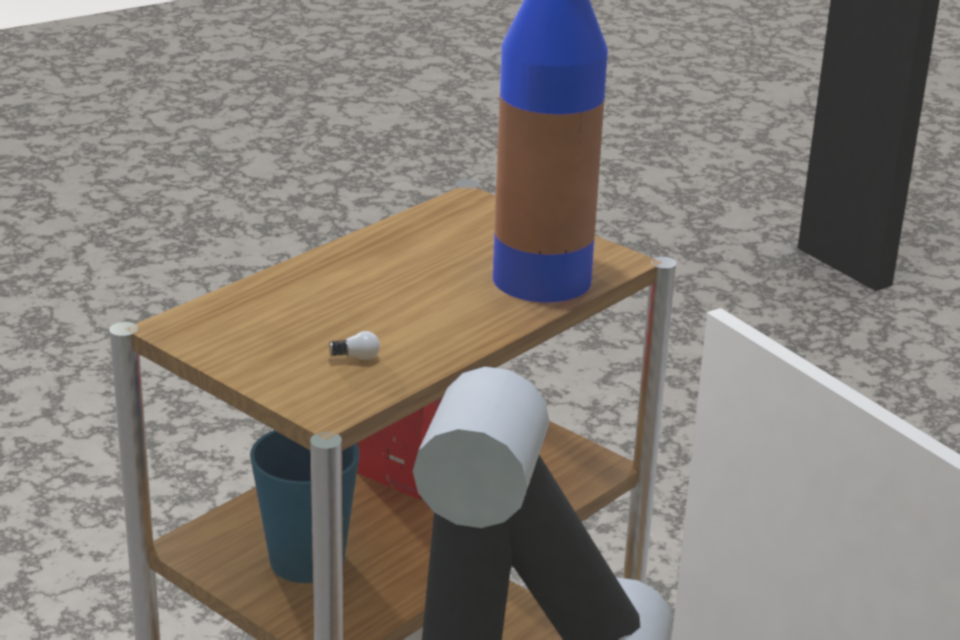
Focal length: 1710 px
closest to lens, pixel <479, 175> or pixel <157, 570> = pixel <157, 570>
pixel <957, 435> camera depth (metres) = 3.6
depth margin pixel <245, 465> over pixel <632, 263> (metres) = 2.1
the bulb at <356, 346> depth (metres) = 1.2
Euclidean distance pixel <245, 465> to the bulb at <356, 346> (metres) = 2.3
